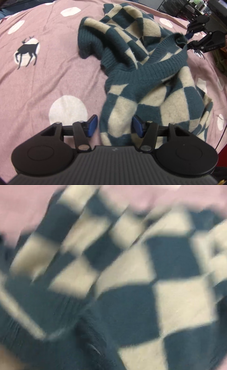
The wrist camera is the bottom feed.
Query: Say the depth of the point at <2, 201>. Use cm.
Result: That's 35.9cm.
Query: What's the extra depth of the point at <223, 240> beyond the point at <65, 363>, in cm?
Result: Around 11.0cm deeper.
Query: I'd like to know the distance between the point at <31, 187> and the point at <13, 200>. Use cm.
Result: About 3.6cm.
